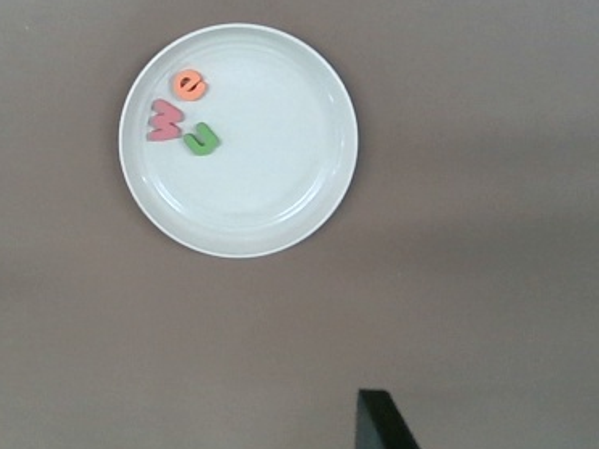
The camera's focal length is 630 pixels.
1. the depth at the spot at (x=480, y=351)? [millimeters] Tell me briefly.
Depth: 619 mm.
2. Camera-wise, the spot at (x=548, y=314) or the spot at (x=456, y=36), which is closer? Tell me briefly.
Going with the spot at (x=456, y=36).
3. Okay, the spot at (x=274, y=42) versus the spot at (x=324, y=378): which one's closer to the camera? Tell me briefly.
the spot at (x=274, y=42)
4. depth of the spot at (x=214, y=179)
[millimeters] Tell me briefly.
Looks like 541 mm.
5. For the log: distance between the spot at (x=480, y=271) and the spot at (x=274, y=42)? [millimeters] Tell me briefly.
My estimate is 279 mm.
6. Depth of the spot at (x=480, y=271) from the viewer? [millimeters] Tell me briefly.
It's 592 mm away.
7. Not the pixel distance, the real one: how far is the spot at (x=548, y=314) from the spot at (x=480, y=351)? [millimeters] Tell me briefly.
Somewhere around 70 mm.
